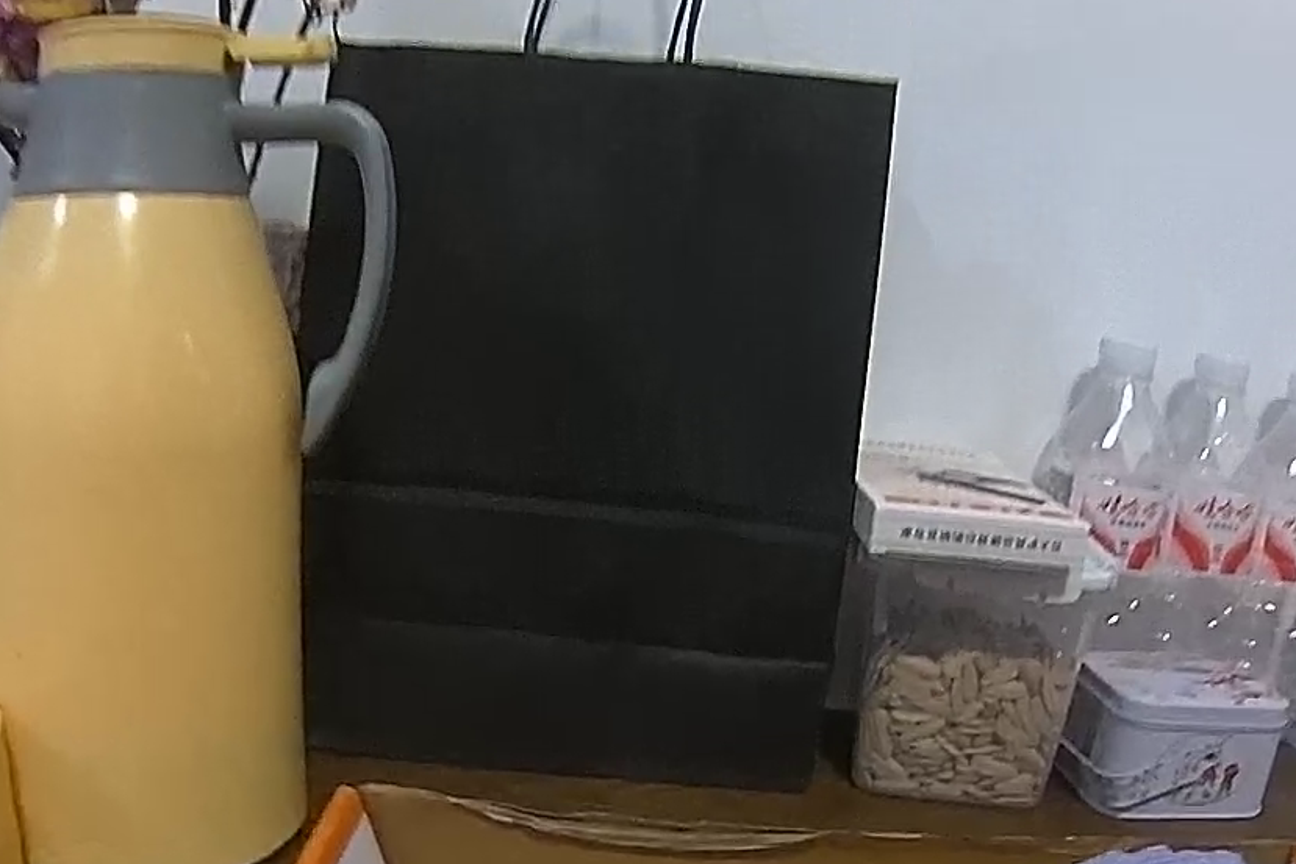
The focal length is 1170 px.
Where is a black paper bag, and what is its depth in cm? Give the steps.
Position in the image: (597, 430)
Edge pixels: (558, 774), (615, 58)
Size in the image = √((615 − 558)² + (774 − 58)²) = 718 px
Real size ≈ 32.6 cm
Depth = focal length × real size ÷ size in the image = 1170 × 32.6 ÷ 718 = 53.1 cm
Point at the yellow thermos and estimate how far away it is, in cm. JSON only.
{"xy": [128, 555], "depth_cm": 36.5}
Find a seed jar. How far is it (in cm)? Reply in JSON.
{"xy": [957, 680], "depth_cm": 52.3}
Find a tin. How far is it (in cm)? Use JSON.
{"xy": [1176, 750], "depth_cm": 53.0}
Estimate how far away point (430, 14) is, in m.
0.55
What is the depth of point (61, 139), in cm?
34.5
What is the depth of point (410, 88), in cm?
47.4
